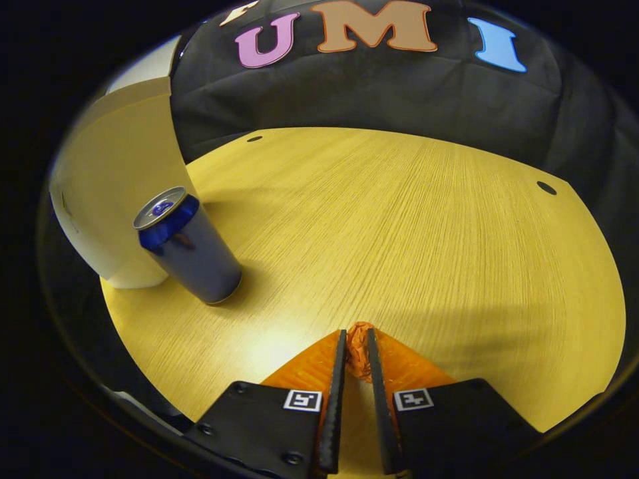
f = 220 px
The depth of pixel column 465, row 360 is 11.8 centimetres.
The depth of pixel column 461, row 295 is 16.9 centimetres.
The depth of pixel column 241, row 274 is 21.8 centimetres.
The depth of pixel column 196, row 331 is 17.5 centimetres.
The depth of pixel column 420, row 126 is 56.2 centimetres.
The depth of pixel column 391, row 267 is 20.9 centimetres.
